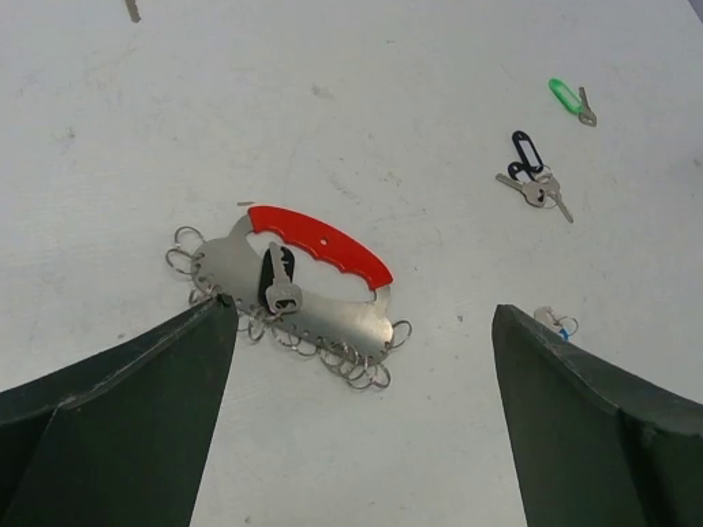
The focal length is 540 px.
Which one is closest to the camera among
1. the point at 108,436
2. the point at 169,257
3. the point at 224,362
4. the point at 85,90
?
the point at 108,436

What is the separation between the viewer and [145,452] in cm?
9.9

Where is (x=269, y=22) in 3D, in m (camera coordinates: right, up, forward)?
(-0.071, 0.211, 0.467)

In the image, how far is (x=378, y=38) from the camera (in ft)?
1.648

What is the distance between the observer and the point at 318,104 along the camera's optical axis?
1.479 ft

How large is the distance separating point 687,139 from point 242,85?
0.517 meters

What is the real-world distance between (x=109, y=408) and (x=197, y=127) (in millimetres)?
352

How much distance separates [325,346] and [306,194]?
0.391ft

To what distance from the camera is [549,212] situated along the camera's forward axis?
1.614 feet

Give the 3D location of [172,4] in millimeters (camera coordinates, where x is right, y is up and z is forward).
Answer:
(-146, 212, 440)

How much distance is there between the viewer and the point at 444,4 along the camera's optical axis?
553 mm

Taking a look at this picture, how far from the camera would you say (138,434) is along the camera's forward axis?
0.096m

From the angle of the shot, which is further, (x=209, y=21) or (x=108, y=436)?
(x=209, y=21)

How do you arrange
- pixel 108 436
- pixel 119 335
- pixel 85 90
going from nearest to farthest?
pixel 108 436, pixel 119 335, pixel 85 90

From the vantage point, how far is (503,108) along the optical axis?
1.719 ft

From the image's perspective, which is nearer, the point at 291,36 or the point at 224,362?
the point at 224,362

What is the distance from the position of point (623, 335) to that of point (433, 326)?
0.622 feet

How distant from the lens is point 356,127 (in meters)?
0.455

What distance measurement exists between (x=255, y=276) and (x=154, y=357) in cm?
27.4

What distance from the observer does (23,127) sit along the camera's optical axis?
0.365 m

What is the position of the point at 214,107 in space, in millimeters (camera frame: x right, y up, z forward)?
(-105, 121, 418)

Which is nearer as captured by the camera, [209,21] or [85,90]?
[85,90]

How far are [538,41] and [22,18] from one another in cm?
49.1
